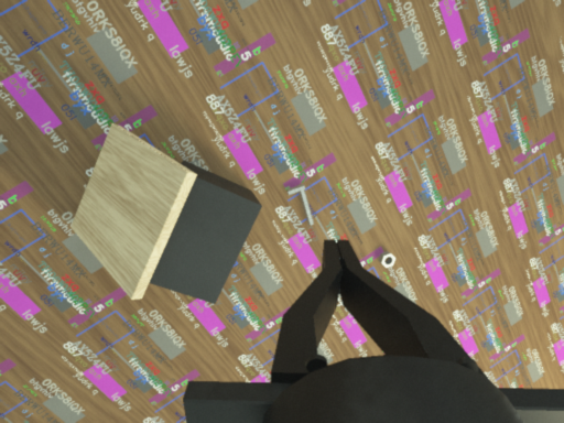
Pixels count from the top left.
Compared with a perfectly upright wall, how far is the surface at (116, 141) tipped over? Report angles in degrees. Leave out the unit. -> 41
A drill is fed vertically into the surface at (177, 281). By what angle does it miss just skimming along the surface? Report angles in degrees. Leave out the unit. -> 90
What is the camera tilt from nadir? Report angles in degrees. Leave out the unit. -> 19
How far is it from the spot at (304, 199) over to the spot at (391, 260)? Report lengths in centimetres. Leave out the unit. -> 16.5
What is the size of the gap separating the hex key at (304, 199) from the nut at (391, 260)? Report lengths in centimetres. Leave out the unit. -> 11.8
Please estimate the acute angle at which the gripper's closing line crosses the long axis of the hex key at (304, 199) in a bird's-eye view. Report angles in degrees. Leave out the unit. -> 72
